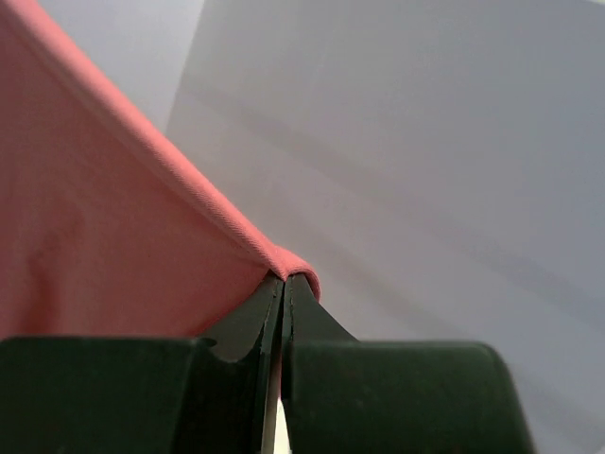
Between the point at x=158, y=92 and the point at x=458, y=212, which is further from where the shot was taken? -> The point at x=158, y=92
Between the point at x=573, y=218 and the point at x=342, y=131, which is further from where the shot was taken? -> The point at x=342, y=131
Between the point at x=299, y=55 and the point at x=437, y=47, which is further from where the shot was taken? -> The point at x=299, y=55
